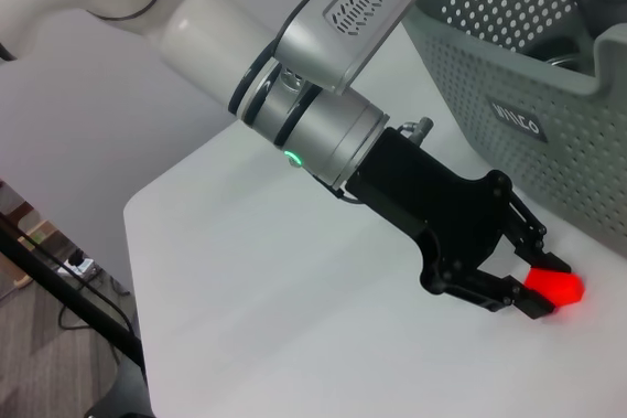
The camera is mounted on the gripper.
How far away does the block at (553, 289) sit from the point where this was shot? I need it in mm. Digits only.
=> 411
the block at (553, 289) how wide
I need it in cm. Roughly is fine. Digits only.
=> 2
